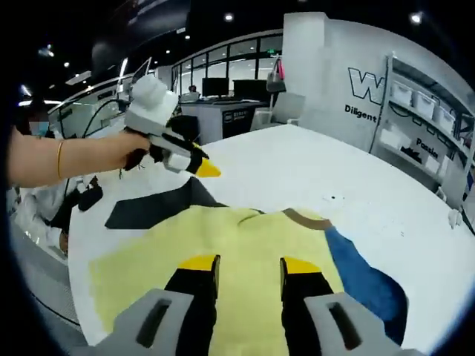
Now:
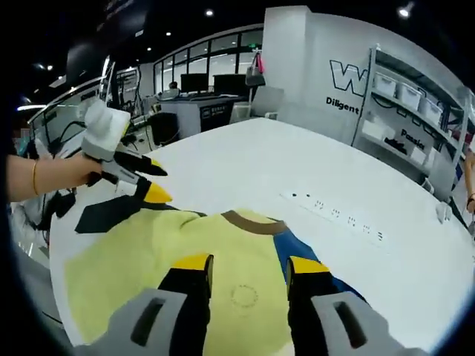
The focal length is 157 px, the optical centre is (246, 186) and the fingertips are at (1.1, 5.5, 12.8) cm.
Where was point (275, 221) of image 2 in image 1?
[323, 219]
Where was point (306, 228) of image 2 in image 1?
[346, 226]
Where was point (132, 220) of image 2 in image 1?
[180, 217]
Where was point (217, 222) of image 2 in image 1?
[278, 219]
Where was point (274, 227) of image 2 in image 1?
[324, 224]
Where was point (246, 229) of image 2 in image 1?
[303, 225]
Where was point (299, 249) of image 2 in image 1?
[343, 244]
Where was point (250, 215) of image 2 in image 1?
[306, 213]
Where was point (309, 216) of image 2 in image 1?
[347, 215]
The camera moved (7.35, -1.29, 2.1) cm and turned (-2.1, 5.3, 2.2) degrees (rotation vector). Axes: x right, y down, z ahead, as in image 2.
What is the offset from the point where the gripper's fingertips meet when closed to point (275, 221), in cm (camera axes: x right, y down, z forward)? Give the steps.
Match in image 1: (323, 219)
Lens distortion: too large to triangulate
Depth by eye: about 25.8 cm
Right of the camera: about 5.0 cm
Down from the camera: about 5.9 cm
From the fingertips = (right, down, depth) - fingertips = (5.0, 5.9, 25.8) - (1.1, 5.5, 12.8) = (3.9, 0.4, 13.0) cm
Between the fingers? no
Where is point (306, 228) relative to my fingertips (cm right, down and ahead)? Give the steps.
Match in image 1: (346, 226)
Lens distortion: too large to triangulate
Depth by eye: about 26.4 cm
Right of the camera: about 10.9 cm
Down from the camera: about 7.7 cm
From the fingertips = (right, down, depth) - fingertips = (10.9, 7.7, 26.4) - (1.1, 5.5, 12.8) = (9.8, 2.2, 13.6) cm
Between the fingers? no
